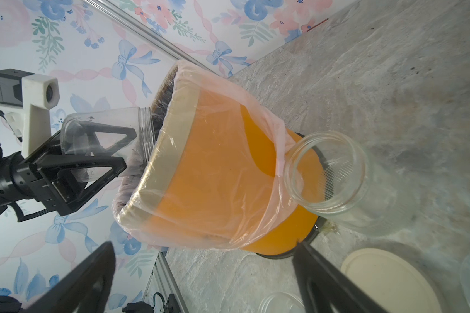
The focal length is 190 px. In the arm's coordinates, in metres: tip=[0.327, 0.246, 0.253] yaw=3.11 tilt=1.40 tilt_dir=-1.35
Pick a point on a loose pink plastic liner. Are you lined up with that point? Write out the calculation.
Loose pink plastic liner: at (257, 117)
Where the gripper would land if lowered straight down: (401, 303)
Offset right in the picture ≈ 0.005 m, ignoring height (the point only appears left of the landing spot because of the viewpoint)
Offset up in the picture ≈ 0.153 m
Picture right, in the arm's axes = (cos(yaw), sin(yaw)) = (cos(3.11), sin(3.11)) = (-1.000, 0.032)
Picture up, in the arm's axes = (-sin(yaw), cos(yaw)) = (-0.032, -1.000)
Move = offset right · picture right + offset up · picture up = 0.005 · (-1.000, 0.032) + 0.153 · (-0.032, -1.000) = (-0.010, -0.153) m
New position = tip + move = (0.327, 0.246) + (-0.010, -0.153) = (0.317, 0.093) m
Distance to move = √((-0.010)² + (-0.153)²) = 0.153 m
Lined up (within 0.02 m)? 0.153 ≥ 0.02, so no
